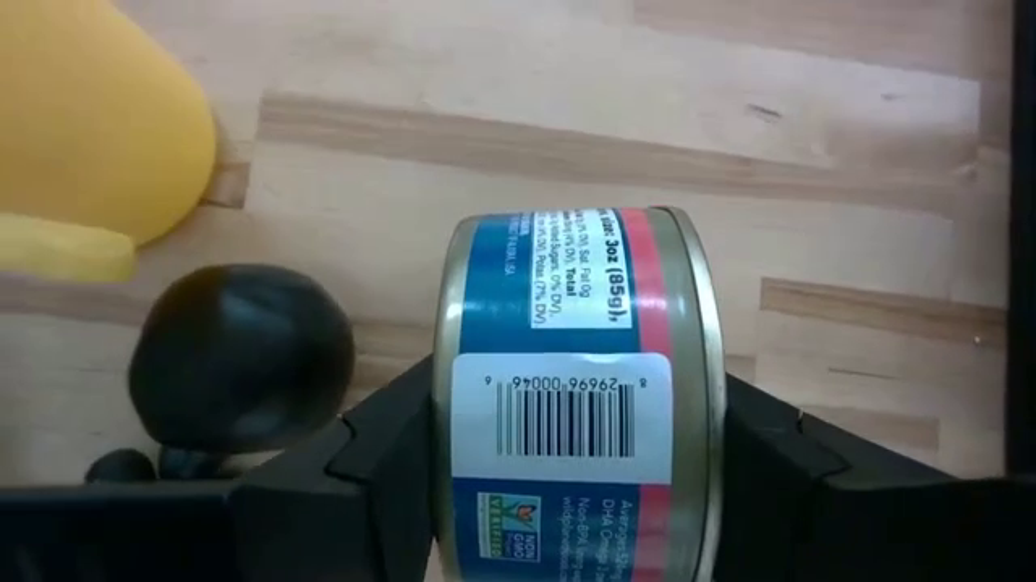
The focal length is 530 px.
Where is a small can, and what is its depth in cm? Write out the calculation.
Position in the image: (580, 388)
Edges: (434, 394), (724, 394)
Apparent size = 724 − 434 = 290 px
Actual size ≈ 4.5 cm
Distance from the camera = focal length × actual size ÷ apparent size = 530 × 4.5 ÷ 290 = 8.2 cm
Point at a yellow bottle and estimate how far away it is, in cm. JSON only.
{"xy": [106, 118], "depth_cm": 12.5}
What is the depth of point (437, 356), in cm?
8.5
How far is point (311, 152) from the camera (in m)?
0.184
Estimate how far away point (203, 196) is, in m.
0.181
